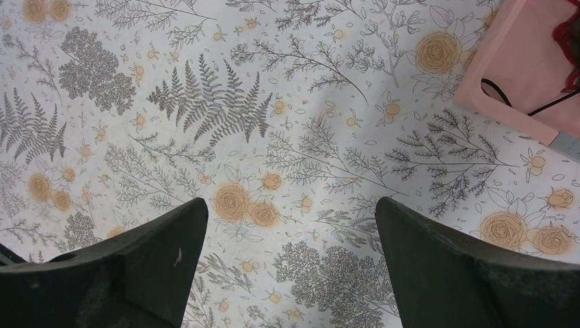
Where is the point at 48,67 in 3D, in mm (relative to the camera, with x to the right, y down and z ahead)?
(-323, -132, 387)

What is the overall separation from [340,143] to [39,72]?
0.41m

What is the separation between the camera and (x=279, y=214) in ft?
1.08

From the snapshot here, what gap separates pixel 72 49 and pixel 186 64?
0.17m

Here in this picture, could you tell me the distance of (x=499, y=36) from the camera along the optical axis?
218 millimetres

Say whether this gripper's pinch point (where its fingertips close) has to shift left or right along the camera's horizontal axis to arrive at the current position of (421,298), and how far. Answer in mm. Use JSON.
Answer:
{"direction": "right", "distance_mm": 44}

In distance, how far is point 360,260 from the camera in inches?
12.40

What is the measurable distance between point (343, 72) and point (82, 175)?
35.9 cm

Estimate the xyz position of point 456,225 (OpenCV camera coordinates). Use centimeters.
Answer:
(16.2, 5.7, 29.0)

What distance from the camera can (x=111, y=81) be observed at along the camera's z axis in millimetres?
366

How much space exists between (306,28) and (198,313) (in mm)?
358

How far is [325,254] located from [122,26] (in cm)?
36.2

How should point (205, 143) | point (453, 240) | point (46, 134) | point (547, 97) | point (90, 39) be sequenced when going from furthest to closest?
point (46, 134) → point (90, 39) → point (205, 143) → point (547, 97) → point (453, 240)

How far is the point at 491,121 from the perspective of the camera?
0.28 meters

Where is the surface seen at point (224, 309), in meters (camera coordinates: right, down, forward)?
(-0.083, 0.173, 0.357)

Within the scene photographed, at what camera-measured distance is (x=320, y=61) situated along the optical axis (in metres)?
0.31

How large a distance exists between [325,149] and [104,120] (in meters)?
0.28

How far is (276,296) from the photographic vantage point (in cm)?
34.0

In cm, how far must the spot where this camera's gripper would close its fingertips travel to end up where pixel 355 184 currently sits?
17.2

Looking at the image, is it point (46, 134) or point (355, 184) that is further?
point (46, 134)

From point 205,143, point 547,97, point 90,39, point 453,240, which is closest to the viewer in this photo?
point 453,240

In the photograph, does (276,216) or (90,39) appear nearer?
(276,216)

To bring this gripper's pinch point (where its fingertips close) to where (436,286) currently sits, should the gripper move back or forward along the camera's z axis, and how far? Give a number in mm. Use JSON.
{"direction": "back", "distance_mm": 61}

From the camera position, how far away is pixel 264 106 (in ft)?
1.06

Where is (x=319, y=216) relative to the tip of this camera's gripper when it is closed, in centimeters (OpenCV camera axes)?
(3.0, 3.5, 17.1)

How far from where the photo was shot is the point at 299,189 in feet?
1.06

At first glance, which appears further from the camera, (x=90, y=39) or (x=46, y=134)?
(x=46, y=134)
